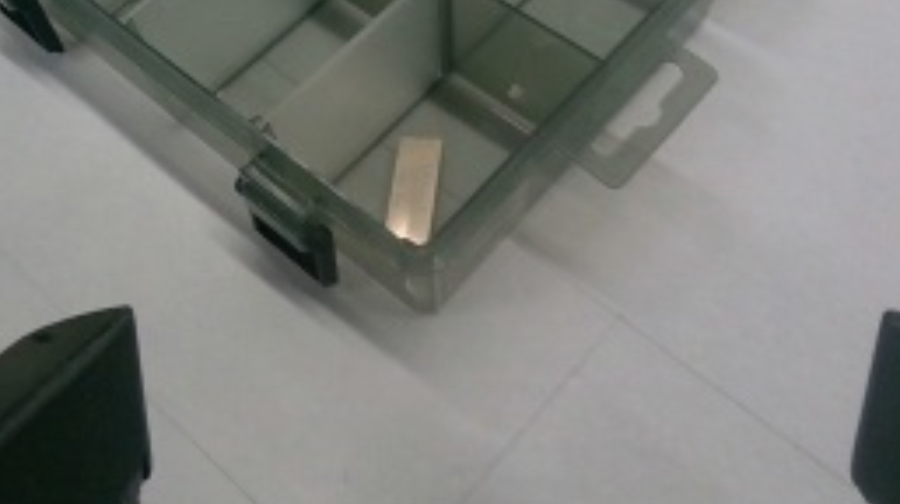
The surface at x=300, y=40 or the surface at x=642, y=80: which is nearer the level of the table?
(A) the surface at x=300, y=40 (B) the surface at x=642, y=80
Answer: (A)
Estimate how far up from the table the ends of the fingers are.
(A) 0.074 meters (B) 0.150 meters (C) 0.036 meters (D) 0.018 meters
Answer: (A)
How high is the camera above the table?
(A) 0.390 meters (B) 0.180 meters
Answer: (B)
